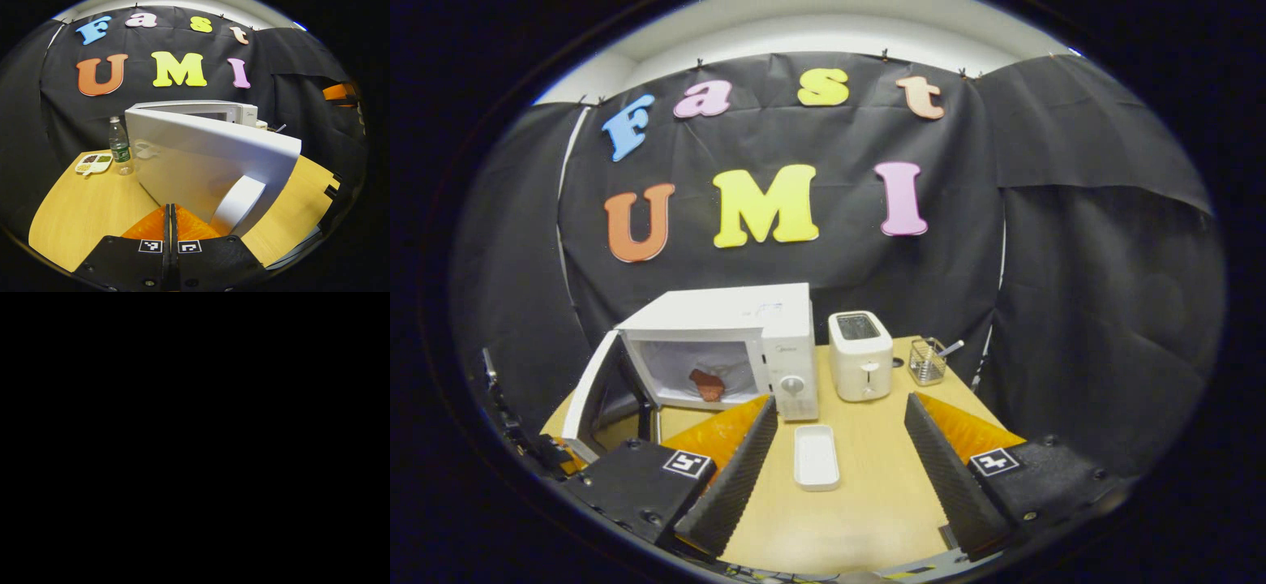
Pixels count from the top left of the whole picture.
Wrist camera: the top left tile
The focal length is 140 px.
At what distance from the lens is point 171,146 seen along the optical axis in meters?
0.177

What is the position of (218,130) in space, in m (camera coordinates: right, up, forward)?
(0.022, 0.016, 0.121)

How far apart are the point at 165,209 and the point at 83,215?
0.269 m

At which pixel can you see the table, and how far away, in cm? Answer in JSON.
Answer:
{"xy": [83, 213], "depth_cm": 20.0}

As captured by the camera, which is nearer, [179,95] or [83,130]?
[83,130]

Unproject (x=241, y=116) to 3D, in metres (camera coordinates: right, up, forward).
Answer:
(0.145, 0.102, 0.385)

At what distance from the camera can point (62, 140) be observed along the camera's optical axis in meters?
0.465

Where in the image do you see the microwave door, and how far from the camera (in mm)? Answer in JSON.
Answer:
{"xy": [201, 162], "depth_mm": 145}

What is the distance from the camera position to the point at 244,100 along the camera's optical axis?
0.907 meters

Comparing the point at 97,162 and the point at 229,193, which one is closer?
the point at 229,193

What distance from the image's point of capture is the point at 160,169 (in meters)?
0.215

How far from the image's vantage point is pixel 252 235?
0.663 ft

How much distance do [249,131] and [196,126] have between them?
0.174ft

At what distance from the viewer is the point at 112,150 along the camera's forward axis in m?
0.356

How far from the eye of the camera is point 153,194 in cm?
27.7

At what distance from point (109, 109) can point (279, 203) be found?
837 mm

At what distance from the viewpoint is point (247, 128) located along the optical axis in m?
0.117

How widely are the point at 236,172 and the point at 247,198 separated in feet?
0.099

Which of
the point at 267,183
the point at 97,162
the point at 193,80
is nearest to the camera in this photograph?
the point at 267,183
